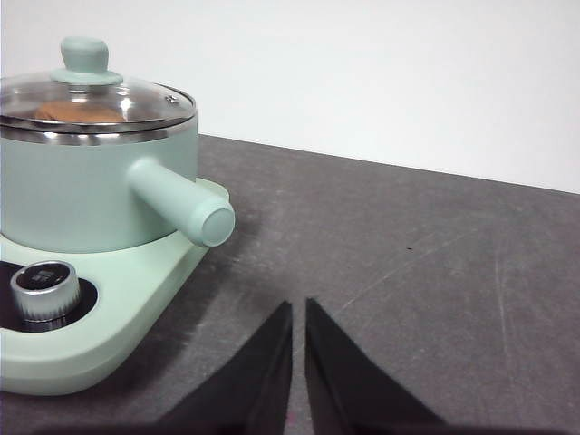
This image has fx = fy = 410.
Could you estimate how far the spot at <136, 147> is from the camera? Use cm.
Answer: 26.7
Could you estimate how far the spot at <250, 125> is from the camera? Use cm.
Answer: 71.6
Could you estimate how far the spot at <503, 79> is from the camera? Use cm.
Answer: 63.2
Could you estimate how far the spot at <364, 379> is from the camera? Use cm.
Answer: 7.8
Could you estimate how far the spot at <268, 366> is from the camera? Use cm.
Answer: 8.3
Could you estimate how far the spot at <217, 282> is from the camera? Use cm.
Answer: 36.0
